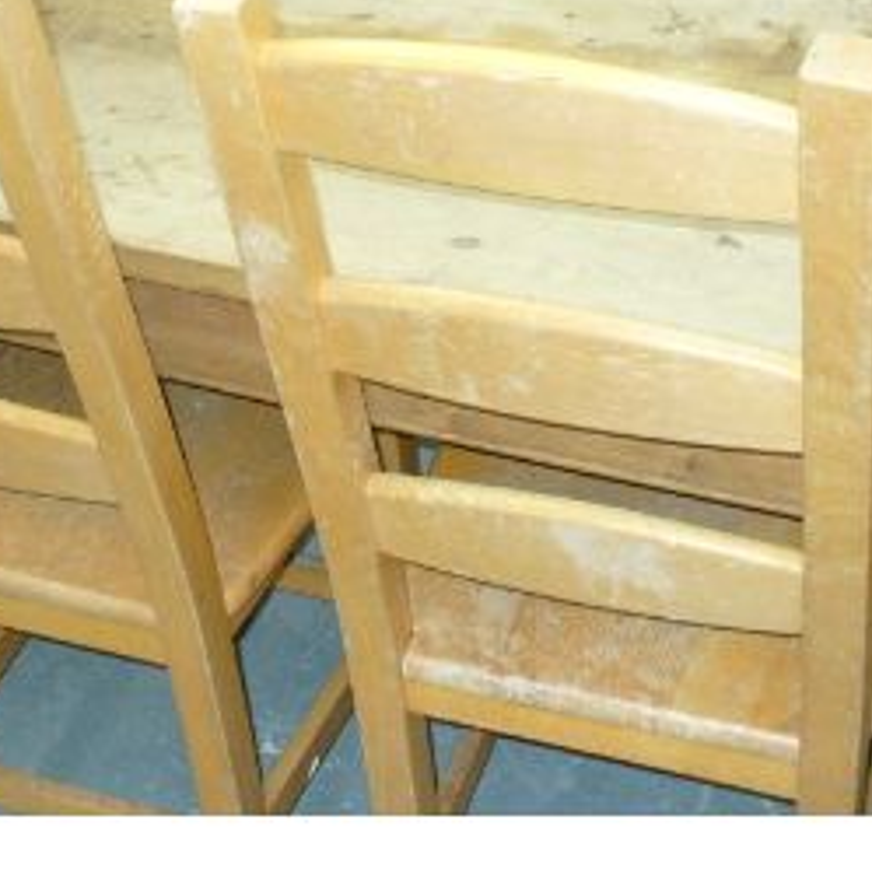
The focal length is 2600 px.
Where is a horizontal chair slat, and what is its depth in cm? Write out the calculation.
Position in the image: (534, 124)
Endpoints: (267, 89), (793, 166)
Apparent span = √((793 - 267)² + (166 - 89)²) = 532 px
True span ≈ 37.3 cm
Distance from the camera = focal length × true span / apparent span = 2600 × 37.3 / 532 = 182.3 cm
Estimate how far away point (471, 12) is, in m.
2.694
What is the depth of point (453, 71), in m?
1.831
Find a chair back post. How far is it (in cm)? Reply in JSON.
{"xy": [99, 348], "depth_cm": 221.8}
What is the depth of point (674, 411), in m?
1.983
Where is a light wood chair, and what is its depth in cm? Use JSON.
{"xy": [562, 541], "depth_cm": 216.0}
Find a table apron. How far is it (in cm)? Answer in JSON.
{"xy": [740, 478], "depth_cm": 225.7}
